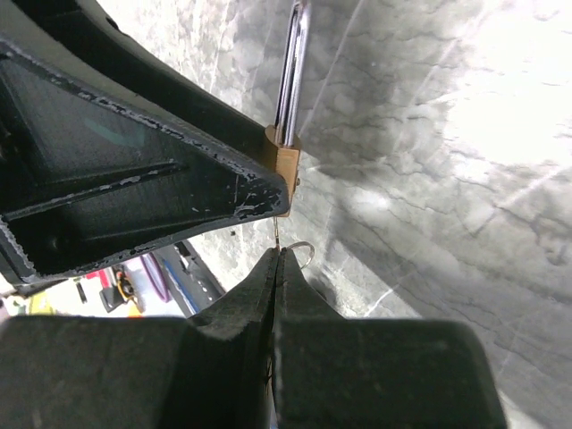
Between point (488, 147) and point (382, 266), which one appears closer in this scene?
point (488, 147)

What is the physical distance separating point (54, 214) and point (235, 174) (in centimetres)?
5.6

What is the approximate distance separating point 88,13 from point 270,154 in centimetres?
7.7

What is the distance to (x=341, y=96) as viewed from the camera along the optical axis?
13.0cm

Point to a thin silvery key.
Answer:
(276,231)

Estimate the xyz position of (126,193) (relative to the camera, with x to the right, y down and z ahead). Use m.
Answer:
(-0.051, -0.006, 0.108)

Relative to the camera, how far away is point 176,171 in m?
0.11

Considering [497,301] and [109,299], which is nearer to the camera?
[497,301]

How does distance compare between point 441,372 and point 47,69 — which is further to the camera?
point 47,69

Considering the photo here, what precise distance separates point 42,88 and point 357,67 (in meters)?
0.09

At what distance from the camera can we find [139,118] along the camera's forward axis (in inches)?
3.73

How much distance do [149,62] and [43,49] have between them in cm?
4.5

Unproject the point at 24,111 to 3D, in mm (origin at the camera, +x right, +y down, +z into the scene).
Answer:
(-71, -27, 92)

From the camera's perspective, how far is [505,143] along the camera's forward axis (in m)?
0.09

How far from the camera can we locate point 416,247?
12.5 cm

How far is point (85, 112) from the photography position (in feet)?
0.31

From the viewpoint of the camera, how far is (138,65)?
4.83 inches

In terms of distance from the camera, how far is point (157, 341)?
33 mm
